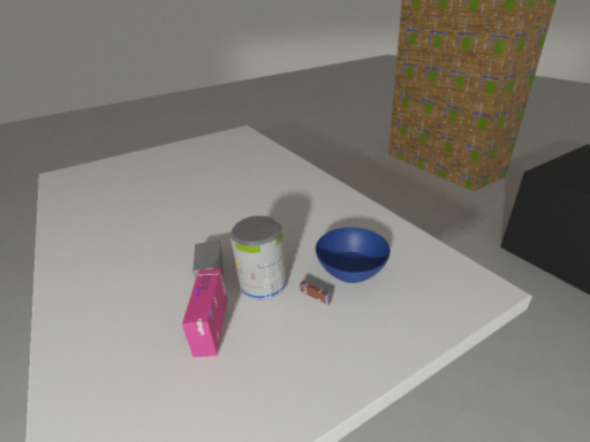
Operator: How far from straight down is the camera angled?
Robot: 57°
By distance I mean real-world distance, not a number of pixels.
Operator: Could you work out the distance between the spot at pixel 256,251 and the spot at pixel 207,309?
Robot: 10 cm
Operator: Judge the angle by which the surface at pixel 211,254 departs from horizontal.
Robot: 0°
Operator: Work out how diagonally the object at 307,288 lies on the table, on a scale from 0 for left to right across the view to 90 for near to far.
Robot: 38°
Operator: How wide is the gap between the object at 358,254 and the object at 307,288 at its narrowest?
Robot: 3 cm
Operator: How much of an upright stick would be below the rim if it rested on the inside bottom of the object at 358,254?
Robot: 4 cm
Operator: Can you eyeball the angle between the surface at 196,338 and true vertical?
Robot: 0°
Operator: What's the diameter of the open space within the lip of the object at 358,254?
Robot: 11 cm
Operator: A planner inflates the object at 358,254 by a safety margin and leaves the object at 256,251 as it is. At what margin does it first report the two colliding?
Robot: 5 cm
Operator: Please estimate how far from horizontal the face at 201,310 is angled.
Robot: 0°
